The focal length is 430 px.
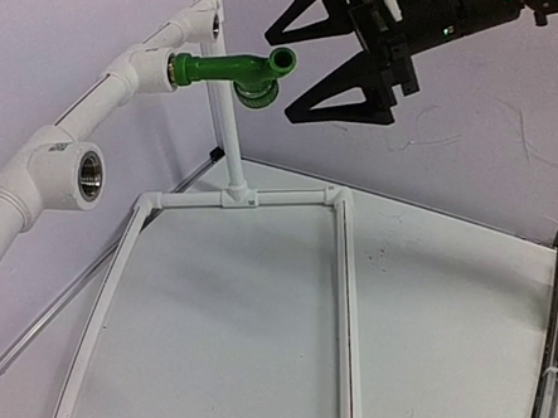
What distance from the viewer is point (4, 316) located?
58.4cm

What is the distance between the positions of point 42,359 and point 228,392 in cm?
31.0

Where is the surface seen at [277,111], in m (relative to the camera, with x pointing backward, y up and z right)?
(-0.835, 0.193, -0.004)

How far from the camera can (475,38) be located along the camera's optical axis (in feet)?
1.839

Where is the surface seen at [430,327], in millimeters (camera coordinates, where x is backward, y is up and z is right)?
(-549, -163, 207)

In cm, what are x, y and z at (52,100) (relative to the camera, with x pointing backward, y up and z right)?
(-58.5, 17.0, -34.8)

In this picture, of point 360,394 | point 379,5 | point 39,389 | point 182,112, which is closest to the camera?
point 379,5

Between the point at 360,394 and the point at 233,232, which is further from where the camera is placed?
the point at 233,232

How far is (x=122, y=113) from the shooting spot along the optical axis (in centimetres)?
72.3

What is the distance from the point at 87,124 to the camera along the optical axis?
0.854 feet

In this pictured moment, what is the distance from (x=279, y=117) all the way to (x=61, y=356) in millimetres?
587

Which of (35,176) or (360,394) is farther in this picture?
(360,394)

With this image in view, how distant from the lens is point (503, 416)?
1.412 ft

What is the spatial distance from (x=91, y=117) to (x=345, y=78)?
0.562 ft

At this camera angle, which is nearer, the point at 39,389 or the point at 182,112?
the point at 39,389

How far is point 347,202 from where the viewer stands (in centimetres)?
73.7

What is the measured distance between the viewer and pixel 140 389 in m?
0.518

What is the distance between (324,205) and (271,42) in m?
0.438

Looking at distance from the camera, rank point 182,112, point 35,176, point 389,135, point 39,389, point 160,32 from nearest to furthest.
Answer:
point 35,176 < point 160,32 < point 39,389 < point 389,135 < point 182,112

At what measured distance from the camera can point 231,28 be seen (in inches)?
30.56

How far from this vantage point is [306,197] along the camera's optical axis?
77.3 centimetres

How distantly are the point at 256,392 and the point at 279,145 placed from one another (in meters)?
0.523

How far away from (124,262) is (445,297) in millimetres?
521
